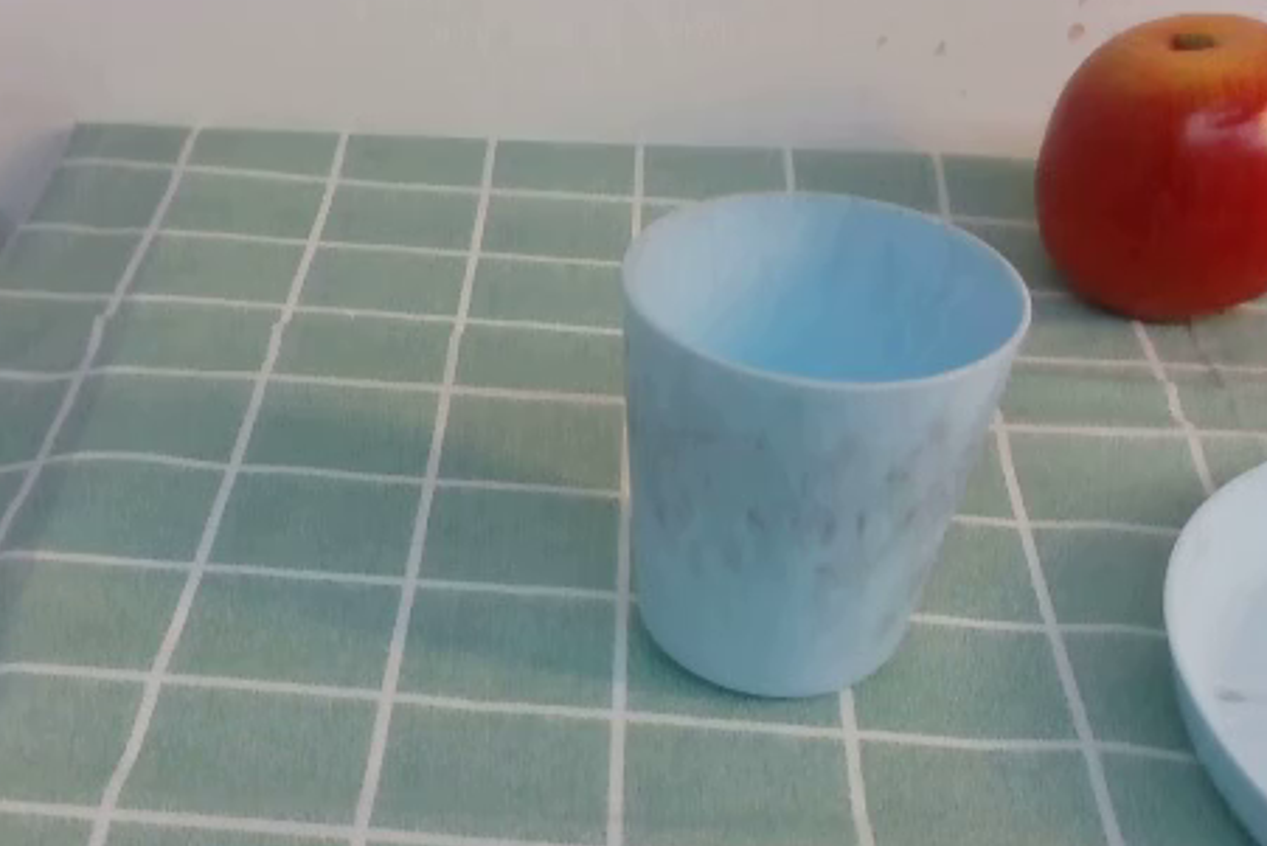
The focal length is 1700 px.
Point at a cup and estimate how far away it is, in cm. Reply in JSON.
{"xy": [821, 341], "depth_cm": 37.2}
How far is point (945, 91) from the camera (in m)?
0.572
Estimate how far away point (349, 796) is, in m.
0.339
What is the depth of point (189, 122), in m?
0.583
